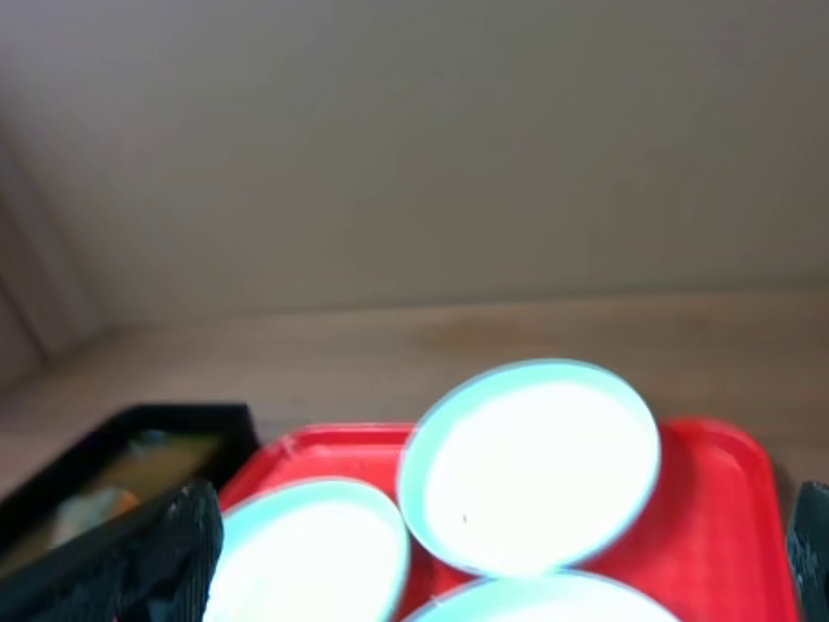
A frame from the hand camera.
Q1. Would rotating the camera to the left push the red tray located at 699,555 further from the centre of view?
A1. yes

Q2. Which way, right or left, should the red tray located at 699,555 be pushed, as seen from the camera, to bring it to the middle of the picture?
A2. left

